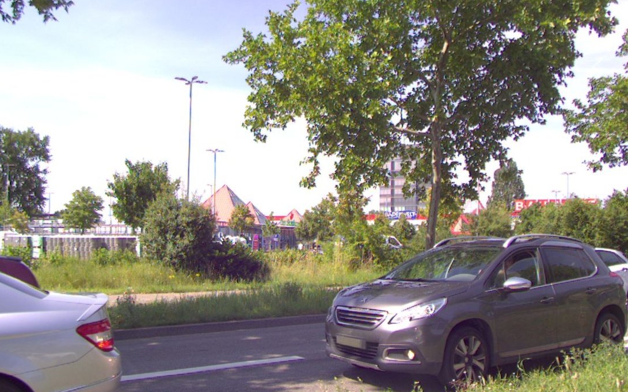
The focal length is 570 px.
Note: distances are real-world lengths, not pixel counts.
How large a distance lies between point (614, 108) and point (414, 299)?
24.7 metres

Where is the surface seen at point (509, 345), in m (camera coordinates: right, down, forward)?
(2.12, 1.57, 6.35)

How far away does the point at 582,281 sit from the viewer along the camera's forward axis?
711cm

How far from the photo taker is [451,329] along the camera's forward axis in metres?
5.72

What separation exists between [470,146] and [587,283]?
34.2 feet

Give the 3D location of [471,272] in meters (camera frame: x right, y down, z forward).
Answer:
(1.62, 0.77, 6.06)

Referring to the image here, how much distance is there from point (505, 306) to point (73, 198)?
6487 centimetres

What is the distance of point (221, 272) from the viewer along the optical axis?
68.7 ft

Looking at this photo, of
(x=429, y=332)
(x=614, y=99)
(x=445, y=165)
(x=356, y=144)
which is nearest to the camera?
(x=429, y=332)

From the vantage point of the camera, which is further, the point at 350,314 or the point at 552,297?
the point at 552,297

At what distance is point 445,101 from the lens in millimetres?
15398

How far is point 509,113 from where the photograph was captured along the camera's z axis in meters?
20.0

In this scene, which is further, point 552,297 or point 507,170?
point 507,170

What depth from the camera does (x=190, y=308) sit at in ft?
35.0

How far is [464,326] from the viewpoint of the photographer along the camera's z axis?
5.76m

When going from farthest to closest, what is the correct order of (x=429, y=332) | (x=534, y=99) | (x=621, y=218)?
(x=621, y=218) → (x=534, y=99) → (x=429, y=332)

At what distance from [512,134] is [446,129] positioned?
2.00 m

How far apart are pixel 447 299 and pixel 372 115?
29.7 ft

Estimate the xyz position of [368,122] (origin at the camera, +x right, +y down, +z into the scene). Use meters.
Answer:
(1.25, -1.68, 13.84)

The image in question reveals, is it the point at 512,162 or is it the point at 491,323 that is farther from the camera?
the point at 512,162

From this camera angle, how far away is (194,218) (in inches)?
803

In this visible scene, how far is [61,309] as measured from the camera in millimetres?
3636

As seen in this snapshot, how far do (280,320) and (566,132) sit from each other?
20995mm
